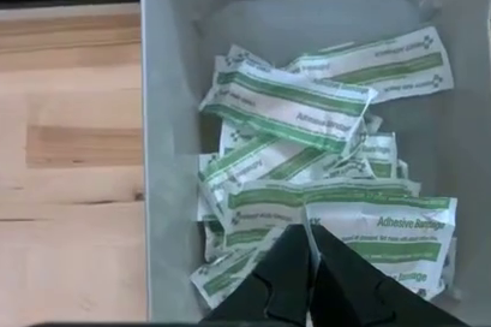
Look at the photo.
[request] If the green-white strip packet at 291,106 rolls and bumps the white packet at 400,64, does the white packet at 400,64 get pushed left or right as the camera sees it?
A: right
B: left
[reply] A
[request] Suppose a toy car drives from the white packet at 400,64 straight to the photo's right side. Does it have to cross the middle of the photo?
A: no
B: yes
[reply] A
